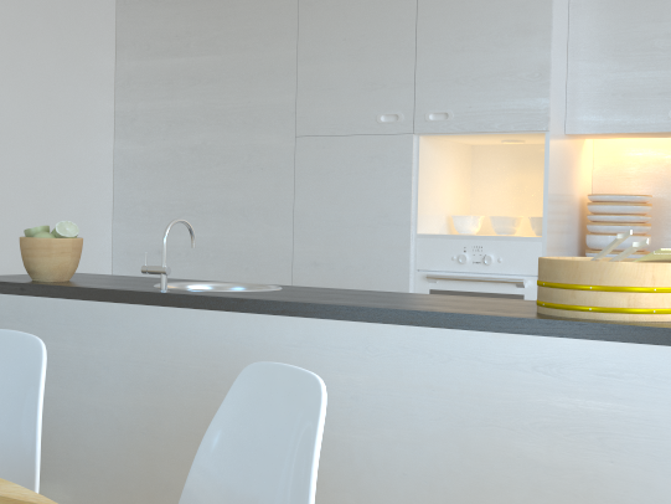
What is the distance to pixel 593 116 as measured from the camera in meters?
4.54

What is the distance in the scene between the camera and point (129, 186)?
5538 mm

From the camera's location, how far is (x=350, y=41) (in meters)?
4.88

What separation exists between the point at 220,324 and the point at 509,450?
89 centimetres

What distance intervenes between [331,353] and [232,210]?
245cm

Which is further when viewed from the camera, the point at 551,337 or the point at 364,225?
the point at 364,225

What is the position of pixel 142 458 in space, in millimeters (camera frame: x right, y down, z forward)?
(-565, 602, 3184)

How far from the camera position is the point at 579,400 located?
2522 millimetres

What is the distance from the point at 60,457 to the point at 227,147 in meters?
2.22

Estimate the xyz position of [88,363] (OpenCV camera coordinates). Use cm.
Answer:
(-74, 33, 329)

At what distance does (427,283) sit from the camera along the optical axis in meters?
4.72

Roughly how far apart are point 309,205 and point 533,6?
132cm

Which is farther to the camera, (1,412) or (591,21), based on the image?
(591,21)

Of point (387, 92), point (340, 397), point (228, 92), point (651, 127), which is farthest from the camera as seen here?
point (228, 92)

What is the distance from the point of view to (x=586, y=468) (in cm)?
252

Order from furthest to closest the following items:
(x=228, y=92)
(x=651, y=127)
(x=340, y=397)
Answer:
(x=228, y=92)
(x=651, y=127)
(x=340, y=397)

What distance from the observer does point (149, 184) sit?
547cm

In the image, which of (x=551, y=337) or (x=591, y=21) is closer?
(x=551, y=337)

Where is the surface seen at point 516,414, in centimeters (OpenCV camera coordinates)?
(43, 38, 260)

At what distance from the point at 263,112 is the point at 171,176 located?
0.62 meters

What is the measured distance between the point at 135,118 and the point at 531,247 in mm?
2175

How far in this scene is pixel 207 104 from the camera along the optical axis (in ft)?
17.3

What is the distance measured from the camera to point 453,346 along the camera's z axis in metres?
2.68
